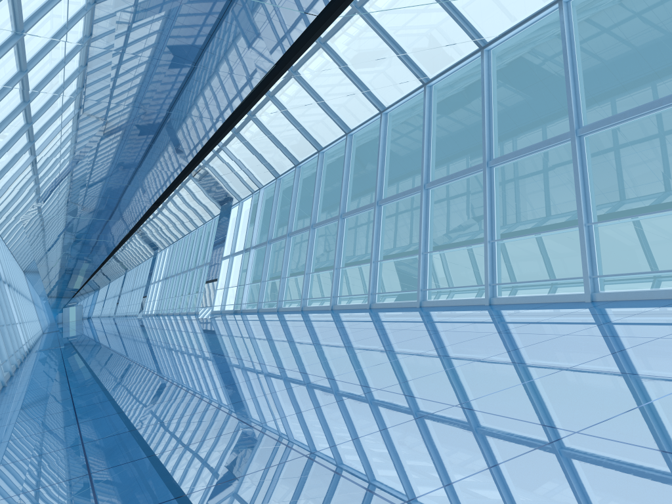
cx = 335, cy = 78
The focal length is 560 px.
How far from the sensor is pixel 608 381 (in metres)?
3.39

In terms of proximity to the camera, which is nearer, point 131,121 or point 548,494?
point 548,494

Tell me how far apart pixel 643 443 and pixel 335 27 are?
4901 mm

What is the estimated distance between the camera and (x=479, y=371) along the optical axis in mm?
4274

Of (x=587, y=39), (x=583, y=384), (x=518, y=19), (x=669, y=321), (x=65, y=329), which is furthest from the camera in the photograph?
(x=587, y=39)

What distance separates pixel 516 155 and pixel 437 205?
113 feet

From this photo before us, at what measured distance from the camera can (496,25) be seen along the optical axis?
9320 mm

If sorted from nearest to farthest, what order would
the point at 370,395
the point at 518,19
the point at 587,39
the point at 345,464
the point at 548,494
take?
the point at 548,494, the point at 345,464, the point at 370,395, the point at 518,19, the point at 587,39

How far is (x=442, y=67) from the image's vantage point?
1121 cm

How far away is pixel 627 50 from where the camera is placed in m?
55.6

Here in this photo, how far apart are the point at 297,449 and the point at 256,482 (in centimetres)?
45

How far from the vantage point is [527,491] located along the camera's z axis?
2115 mm

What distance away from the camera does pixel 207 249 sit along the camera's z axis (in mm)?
28439

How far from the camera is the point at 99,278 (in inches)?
2081

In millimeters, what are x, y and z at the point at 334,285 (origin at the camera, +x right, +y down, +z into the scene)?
(-41, 5230, 14042)

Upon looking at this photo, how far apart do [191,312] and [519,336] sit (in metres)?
26.0

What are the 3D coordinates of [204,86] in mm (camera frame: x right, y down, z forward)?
(-1905, 108, 8043)

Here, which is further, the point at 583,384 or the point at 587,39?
the point at 587,39

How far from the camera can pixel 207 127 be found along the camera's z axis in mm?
9762

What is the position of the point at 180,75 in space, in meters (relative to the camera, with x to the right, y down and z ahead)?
(-2.15, -0.04, 7.71)

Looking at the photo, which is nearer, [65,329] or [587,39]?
[65,329]

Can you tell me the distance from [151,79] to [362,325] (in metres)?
5.14

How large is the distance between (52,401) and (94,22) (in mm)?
4458
